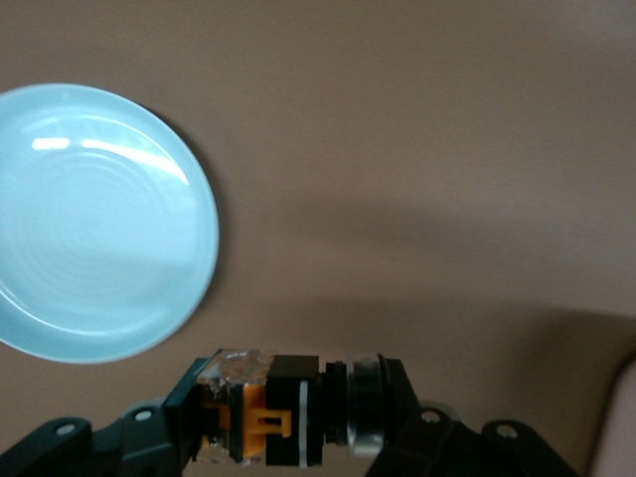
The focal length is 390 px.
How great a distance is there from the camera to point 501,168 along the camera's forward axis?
0.956 ft

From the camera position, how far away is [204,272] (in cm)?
26.9

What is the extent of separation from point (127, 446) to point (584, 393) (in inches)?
14.34

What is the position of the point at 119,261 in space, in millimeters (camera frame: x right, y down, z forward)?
(-143, 14, 272)

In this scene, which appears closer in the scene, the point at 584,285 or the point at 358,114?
the point at 358,114

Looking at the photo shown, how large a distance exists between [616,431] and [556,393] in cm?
5.0

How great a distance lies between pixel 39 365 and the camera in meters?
0.28

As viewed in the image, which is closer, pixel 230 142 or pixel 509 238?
pixel 230 142

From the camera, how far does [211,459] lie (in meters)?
0.12

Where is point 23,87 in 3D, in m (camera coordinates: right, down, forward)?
(-0.199, -0.104, 0.256)

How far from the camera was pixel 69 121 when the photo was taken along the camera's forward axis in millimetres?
255

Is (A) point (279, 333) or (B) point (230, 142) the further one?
(A) point (279, 333)

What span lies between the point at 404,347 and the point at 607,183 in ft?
0.67

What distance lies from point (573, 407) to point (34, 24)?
1.637ft

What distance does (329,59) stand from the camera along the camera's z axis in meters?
0.27

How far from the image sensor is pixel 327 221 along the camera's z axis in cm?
28.6

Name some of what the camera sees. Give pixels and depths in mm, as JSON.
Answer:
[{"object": "round pale-blue plate", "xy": [94, 224], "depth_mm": 267}]

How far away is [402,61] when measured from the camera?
0.28m
